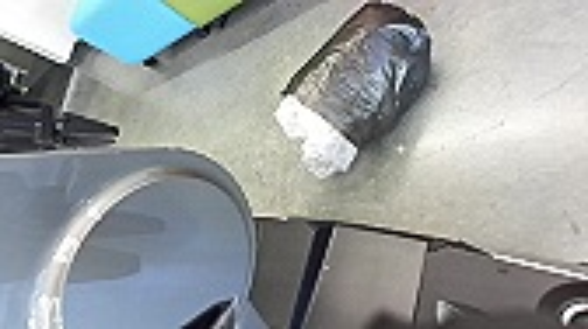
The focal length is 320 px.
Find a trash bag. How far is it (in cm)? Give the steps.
Position in the image: (355, 89)
Endpoints: (320, 50), (394, 124)
Apparent size = √((394 − 320)² + (124 − 50)²) = 105 px
True size ≈ 24.6 cm
Depth = focal length × true size ÷ apparent size = 320 × 24.6 ÷ 105 = 75.0 cm
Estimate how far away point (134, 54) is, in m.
1.654
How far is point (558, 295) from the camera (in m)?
0.342
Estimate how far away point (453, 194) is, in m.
0.702
